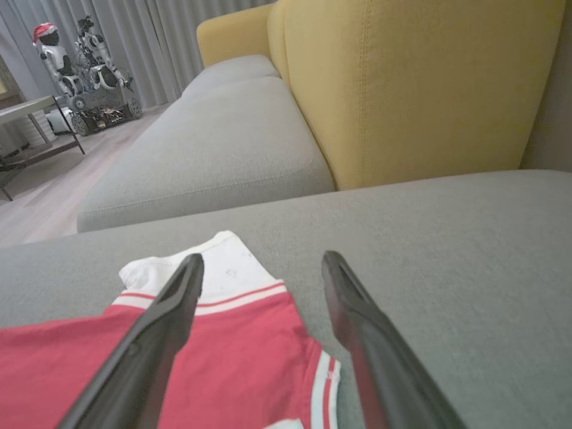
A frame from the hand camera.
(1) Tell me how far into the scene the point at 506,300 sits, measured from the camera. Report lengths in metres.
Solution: 0.224m
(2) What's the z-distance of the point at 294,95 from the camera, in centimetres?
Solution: 115.8cm
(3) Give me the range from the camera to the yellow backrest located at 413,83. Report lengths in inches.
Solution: 17.6in
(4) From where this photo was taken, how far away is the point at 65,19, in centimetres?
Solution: 296.6cm
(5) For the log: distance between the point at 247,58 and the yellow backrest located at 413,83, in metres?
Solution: 2.243m
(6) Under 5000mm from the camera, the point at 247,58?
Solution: yep
